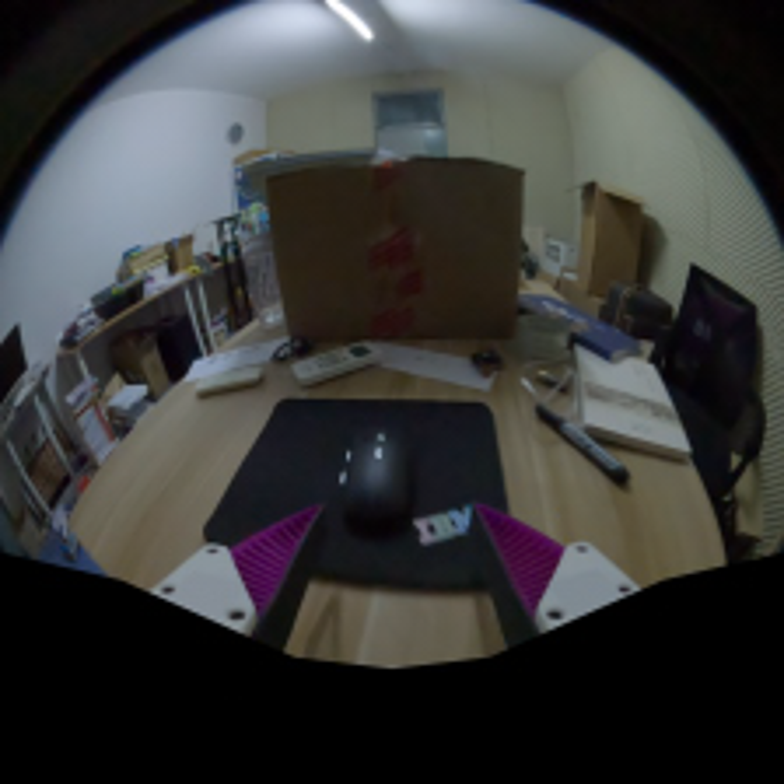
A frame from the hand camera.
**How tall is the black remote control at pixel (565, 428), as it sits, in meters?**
0.015 m

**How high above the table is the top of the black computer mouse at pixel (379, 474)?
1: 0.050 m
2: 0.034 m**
2: 0.034 m

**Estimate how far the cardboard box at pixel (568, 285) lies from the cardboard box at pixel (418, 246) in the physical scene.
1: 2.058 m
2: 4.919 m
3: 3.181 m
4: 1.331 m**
1: 2.058 m

